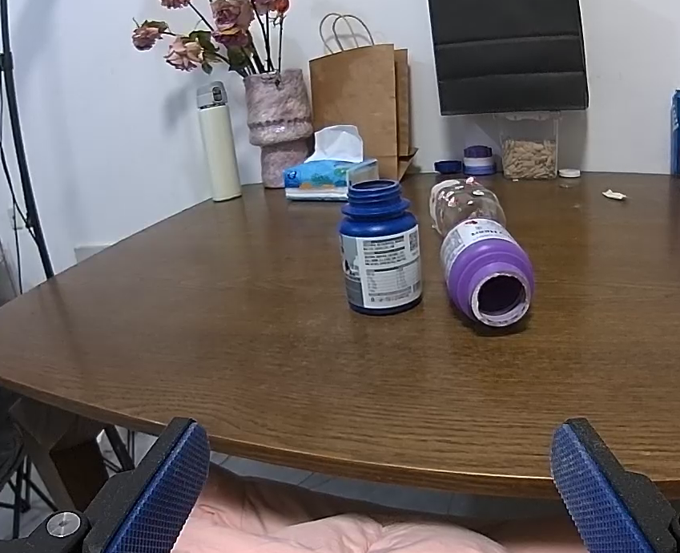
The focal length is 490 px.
distance camera pixel (665, 179)
Measure in cm. Number only.
=> 72.8
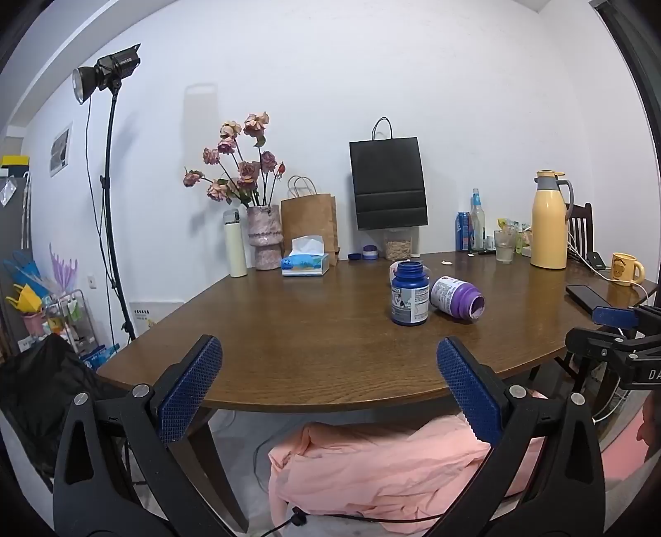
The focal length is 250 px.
distance camera pixel (274, 56)
Measure in cm. Number only.
=> 83.9
